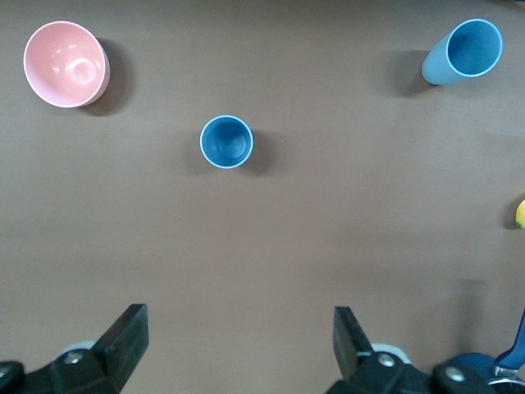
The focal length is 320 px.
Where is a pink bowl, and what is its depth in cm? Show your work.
Pixel: (66, 65)
Opposite edges: (66, 21), (66, 107)
Size in pixels = 107 − 21 = 86 px
Physical size ≈ 13.6 cm
Distance from the camera = focal length × physical size / size in pixels = 320 × 13.6 / 86 = 50.6 cm
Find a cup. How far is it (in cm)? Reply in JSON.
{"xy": [467, 53], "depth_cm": 51.3}
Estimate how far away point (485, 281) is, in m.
0.598
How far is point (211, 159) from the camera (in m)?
0.486
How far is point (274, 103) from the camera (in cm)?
56.7
